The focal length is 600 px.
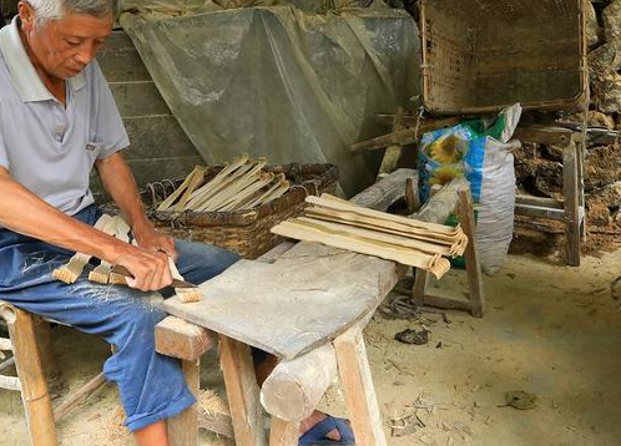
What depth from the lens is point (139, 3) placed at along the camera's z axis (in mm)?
3753

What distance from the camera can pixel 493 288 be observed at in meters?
3.75

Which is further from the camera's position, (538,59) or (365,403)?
(538,59)

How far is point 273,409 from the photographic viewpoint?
1531mm

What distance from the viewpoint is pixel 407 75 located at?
15.6 feet

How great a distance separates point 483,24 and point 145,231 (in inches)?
134

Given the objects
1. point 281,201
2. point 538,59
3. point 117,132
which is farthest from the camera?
point 538,59

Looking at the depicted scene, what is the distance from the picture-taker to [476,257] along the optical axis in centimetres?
327

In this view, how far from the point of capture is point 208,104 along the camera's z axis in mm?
3776

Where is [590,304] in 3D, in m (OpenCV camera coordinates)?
(1.61, 0.47, 3.53)

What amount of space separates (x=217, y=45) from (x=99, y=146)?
5.03 feet

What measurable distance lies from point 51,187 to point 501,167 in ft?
8.63

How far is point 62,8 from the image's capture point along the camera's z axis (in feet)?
5.94

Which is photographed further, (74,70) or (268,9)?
(268,9)

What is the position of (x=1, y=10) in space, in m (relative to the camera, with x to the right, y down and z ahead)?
(-1.94, -1.34, 3.76)

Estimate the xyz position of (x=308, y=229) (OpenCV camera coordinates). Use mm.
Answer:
(-8, 27, 2339)

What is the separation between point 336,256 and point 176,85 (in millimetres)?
2056

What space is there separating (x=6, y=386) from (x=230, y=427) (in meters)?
0.81

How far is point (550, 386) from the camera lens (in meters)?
2.74

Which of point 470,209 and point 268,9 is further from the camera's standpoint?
point 268,9

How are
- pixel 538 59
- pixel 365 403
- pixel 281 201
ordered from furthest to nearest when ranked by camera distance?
pixel 538 59, pixel 281 201, pixel 365 403

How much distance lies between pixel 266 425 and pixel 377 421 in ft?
1.94

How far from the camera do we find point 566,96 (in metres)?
4.49
